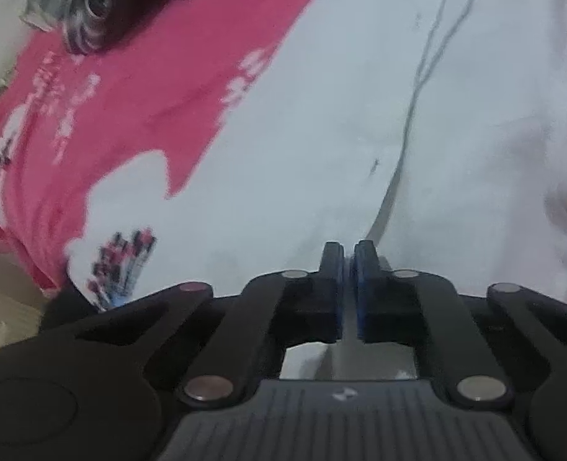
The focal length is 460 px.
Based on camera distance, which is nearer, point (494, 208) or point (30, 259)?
point (494, 208)

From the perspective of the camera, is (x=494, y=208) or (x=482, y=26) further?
(x=482, y=26)

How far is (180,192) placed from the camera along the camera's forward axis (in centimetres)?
28.2

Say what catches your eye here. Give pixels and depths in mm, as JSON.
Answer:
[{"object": "white shirt", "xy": [461, 71], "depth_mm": 168}]

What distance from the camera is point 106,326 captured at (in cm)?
8.0

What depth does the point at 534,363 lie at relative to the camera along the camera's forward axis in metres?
0.064

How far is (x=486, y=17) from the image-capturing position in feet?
0.550

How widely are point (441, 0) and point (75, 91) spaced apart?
0.499 m

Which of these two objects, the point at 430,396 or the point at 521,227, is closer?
the point at 430,396

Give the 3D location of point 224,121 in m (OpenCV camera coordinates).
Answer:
(-0.037, -0.066, 0.280)

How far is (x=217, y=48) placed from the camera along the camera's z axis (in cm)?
33.1

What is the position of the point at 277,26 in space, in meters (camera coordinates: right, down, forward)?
(-0.006, -0.136, 0.292)

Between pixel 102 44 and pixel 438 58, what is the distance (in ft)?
1.637

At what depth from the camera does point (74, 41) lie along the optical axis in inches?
23.70

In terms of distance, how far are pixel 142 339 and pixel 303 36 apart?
225 millimetres

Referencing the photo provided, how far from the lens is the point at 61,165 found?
45.3 centimetres

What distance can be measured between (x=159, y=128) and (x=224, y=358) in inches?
11.42

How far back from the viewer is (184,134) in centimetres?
30.5
